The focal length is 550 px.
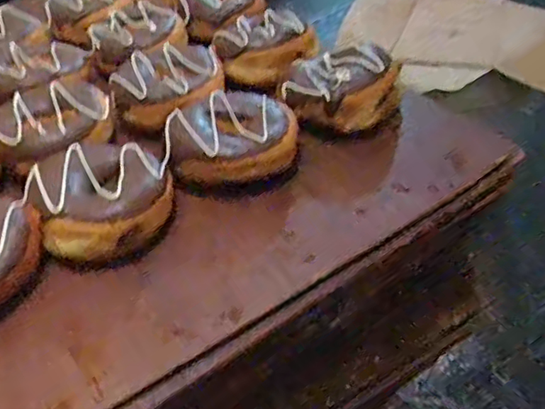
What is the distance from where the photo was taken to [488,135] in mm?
788

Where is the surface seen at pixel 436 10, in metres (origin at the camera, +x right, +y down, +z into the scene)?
(0.286, -0.339, 0.983)

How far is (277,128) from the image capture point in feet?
1.324

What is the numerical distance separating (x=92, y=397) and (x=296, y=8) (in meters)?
2.115

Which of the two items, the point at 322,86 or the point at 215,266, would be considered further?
the point at 322,86

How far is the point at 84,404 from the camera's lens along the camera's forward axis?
291 mm

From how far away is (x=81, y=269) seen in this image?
35.3cm

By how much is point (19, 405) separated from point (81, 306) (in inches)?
2.55

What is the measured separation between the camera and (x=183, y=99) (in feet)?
1.400

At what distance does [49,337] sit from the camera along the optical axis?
320mm

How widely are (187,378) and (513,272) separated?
0.685 m

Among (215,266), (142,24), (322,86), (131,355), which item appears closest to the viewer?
(131,355)

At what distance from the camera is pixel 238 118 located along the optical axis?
0.422m

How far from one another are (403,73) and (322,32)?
1409 millimetres

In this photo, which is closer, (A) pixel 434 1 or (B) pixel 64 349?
(B) pixel 64 349

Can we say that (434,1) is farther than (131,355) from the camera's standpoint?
Yes

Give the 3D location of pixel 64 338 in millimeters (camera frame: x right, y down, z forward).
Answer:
(-123, 79, 319)

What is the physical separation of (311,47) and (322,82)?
3.12 inches

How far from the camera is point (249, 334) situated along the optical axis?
32.3cm

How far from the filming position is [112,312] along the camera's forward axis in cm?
32.9

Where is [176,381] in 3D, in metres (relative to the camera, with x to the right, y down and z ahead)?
(-0.053, 0.097, 0.301)

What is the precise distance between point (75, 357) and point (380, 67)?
11.94 inches

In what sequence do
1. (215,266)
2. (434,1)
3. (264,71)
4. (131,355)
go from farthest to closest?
(434,1)
(264,71)
(215,266)
(131,355)
